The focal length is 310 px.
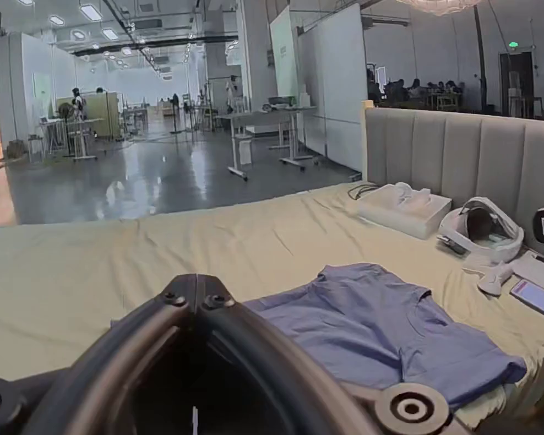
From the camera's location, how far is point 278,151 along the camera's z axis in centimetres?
486.1

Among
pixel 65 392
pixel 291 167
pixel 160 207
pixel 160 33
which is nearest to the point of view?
pixel 65 392

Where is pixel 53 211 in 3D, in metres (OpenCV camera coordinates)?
(-2.133, 0.043, 2.599)

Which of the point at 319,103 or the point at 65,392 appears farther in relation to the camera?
the point at 319,103

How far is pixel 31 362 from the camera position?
1.452ft

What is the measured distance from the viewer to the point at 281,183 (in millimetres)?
3296

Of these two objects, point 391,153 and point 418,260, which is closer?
point 418,260

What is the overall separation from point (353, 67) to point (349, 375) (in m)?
3.115

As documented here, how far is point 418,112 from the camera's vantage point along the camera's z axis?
1.087 meters

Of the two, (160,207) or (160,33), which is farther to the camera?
(160,33)

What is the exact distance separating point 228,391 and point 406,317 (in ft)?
2.059

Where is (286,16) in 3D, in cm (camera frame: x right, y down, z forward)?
(30.6, -278.0, 378.0)

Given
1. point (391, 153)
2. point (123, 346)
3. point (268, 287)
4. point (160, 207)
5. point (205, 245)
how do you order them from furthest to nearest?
point (160, 207) → point (391, 153) → point (205, 245) → point (268, 287) → point (123, 346)

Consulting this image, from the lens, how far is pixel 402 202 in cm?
100.7

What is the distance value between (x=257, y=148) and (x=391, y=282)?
4743mm

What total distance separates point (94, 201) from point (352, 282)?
117.26 inches

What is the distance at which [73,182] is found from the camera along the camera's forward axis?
3.606 meters

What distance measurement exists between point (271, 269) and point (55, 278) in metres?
0.592

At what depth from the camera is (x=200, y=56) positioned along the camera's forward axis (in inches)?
254.94

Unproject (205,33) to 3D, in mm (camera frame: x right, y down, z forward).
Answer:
(-1474, -4336, 6397)

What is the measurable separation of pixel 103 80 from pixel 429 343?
24.899ft

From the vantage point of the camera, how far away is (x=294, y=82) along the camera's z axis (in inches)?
158.55

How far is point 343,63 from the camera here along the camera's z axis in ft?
10.236
